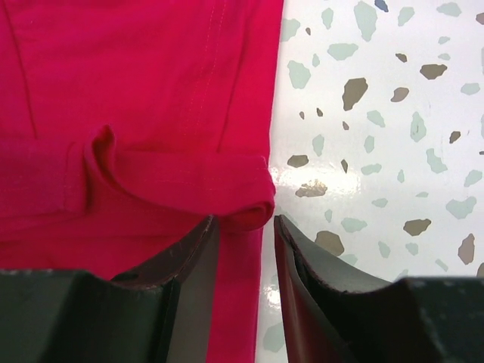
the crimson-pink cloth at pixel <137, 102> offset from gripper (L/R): left: 6.5 centimeters
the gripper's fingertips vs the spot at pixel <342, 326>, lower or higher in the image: higher
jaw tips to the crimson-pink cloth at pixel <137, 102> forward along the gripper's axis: 7.0 centimeters
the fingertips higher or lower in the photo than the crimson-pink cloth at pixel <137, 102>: lower
